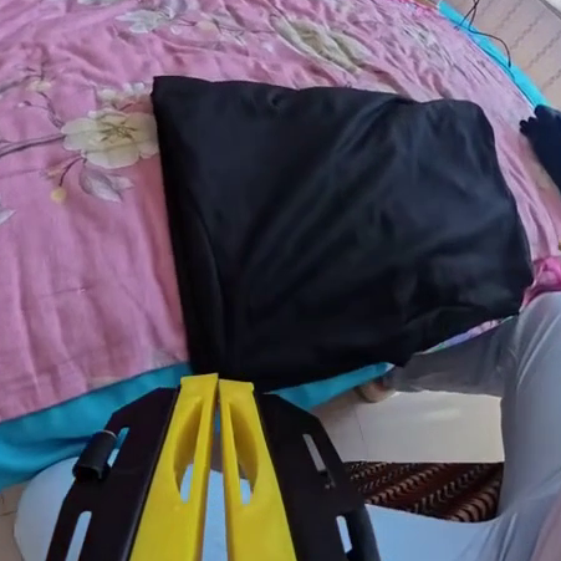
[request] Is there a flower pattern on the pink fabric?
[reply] Yes, there is.
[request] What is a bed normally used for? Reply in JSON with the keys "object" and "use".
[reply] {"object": "bed", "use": "sleeping or resting on"}
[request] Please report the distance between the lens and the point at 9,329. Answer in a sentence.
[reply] The estimated depth of the point at 9,329 from the camera is 20.8 centimetres.
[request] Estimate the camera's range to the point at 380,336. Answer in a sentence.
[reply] Seen from the camera, the point at 380,336 lies at a depth of 31.3 centimetres.
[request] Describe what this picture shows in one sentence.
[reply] A yellow and black gripper points at a folded piece of black fabric lying on a bed with a pink floral cover, with someone's light-coloured clothing visible at the right.
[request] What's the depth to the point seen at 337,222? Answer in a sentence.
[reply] Seen from the camera, the point seen at 337,222 lies at a depth of 32.1 centimetres.
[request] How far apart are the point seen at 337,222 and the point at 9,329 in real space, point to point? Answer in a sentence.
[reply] The estimated distance from the point at 9,329 to the point seen at 337,222 is 28.5 centimetres.
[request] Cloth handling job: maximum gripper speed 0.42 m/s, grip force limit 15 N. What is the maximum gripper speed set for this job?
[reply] 0.42 m/s
